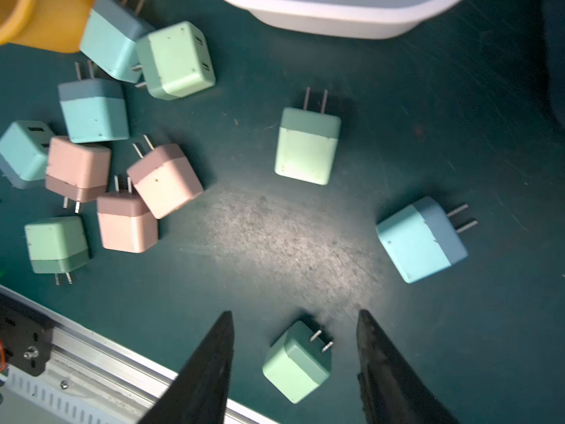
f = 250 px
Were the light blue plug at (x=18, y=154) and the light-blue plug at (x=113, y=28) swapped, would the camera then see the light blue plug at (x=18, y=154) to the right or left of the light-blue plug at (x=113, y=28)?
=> right
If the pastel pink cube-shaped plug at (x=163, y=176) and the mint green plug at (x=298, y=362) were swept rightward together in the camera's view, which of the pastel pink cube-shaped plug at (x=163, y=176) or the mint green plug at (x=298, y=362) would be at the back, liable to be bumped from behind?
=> the pastel pink cube-shaped plug
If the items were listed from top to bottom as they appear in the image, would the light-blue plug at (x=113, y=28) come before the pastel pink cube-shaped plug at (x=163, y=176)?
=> yes
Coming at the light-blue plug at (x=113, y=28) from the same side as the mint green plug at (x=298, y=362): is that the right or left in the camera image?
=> right
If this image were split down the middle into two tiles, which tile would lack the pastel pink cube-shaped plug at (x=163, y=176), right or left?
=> right
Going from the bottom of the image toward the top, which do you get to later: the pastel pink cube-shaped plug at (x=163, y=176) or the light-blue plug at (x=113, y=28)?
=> the light-blue plug
